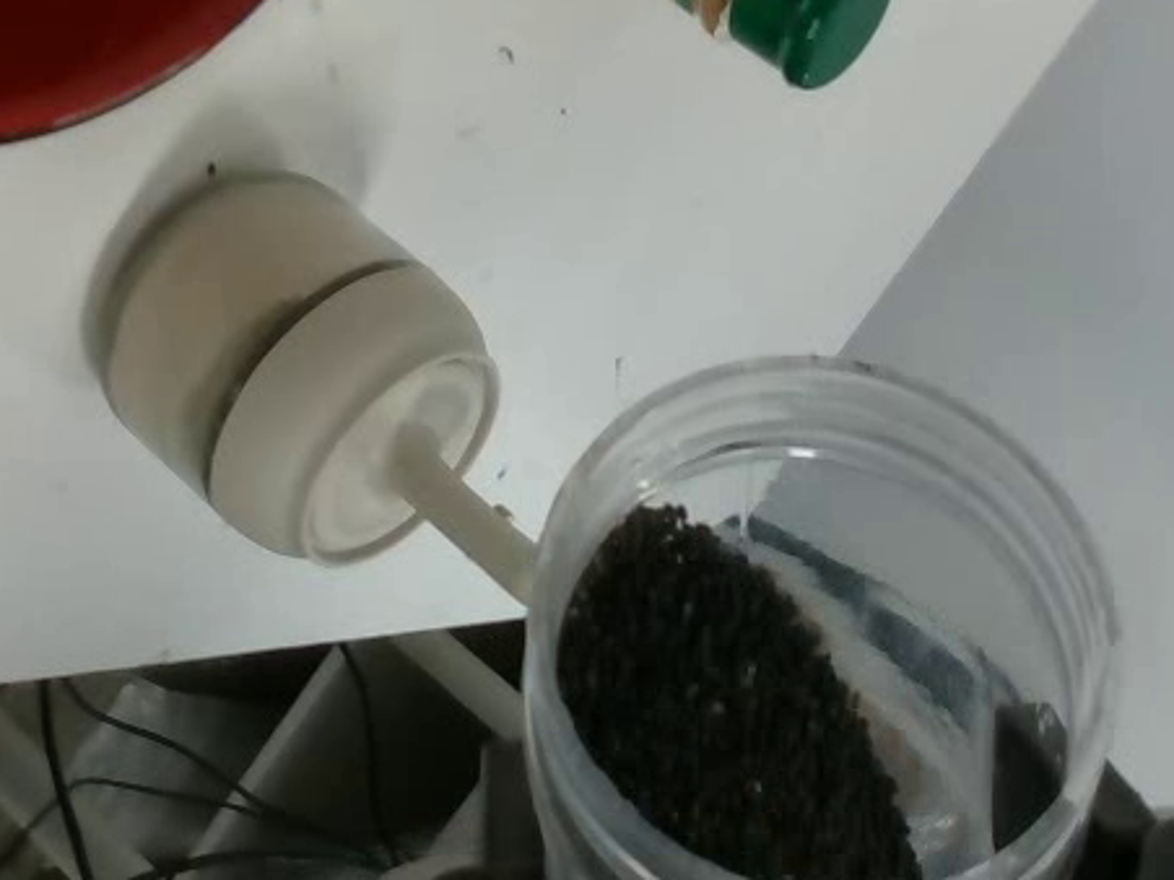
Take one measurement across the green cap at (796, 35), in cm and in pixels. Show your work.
Actual span: about 3.3 cm
Endpoints: (733, 35), (871, 35)
Span in the image = 871 - 733 = 138 px
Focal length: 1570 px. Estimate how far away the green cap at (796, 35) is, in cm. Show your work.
Distance = focal length * actual span / span in the image = 1570 * 3.3 / 138 = 37.5 cm
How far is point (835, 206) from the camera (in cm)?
73.5
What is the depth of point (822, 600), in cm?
19.2
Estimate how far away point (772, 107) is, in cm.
61.6
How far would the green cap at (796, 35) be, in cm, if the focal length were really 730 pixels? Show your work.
Distance = focal length * actual span / span in the image = 730 * 3.3 / 138 = 17.5 cm
